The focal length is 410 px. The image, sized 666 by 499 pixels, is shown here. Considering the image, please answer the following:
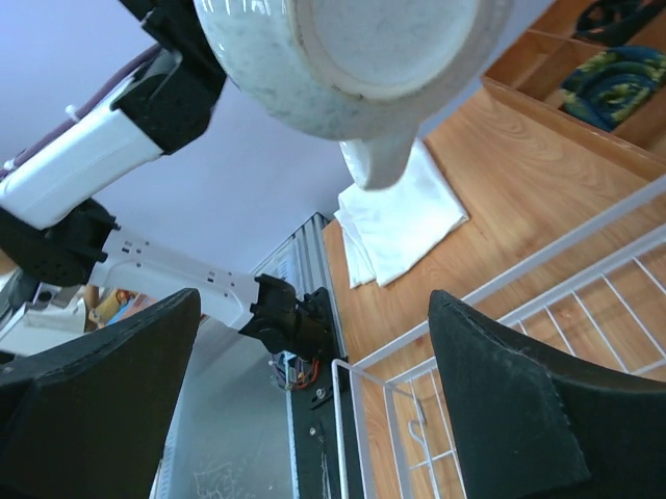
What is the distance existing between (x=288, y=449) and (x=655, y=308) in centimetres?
47.0

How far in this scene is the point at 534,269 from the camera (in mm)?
440

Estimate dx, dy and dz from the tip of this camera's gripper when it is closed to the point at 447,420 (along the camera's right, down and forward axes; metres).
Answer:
(0.131, 0.164, 0.276)

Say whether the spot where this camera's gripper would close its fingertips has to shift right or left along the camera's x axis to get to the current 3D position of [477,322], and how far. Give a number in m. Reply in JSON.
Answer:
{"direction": "right", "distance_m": 0.045}

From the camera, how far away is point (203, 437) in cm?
74.9

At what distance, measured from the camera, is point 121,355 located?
0.306 feet

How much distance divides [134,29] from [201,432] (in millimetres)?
695

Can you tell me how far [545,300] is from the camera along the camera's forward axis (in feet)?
1.34

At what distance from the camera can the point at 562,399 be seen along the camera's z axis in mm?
64

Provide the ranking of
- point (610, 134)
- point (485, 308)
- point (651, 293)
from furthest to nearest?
point (485, 308), point (610, 134), point (651, 293)

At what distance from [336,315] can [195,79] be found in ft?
1.43

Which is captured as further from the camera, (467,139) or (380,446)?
(467,139)

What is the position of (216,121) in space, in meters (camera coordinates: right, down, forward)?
(-0.195, -0.217, 0.695)

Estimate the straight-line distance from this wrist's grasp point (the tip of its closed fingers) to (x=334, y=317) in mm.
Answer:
501

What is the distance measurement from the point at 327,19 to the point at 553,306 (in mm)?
395

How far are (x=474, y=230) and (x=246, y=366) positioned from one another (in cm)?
48.5

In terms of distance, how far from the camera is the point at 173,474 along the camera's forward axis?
75.9 cm

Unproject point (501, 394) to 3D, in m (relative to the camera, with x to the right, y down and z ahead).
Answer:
(0.037, 0.032, 0.087)

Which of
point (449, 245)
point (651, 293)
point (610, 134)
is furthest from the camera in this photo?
point (449, 245)

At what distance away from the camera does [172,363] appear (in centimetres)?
12.3

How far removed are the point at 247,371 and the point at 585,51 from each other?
2.331 feet

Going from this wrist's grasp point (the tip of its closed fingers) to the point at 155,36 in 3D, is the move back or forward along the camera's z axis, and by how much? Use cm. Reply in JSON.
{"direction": "forward", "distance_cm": 12.7}

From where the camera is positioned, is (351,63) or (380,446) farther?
(380,446)

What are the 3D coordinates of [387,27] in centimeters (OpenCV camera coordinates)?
(1.6, -6.0, 10.9)

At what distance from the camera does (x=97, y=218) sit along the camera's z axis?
451 mm

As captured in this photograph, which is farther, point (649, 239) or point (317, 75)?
point (649, 239)

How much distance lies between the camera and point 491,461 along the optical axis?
0.09 metres
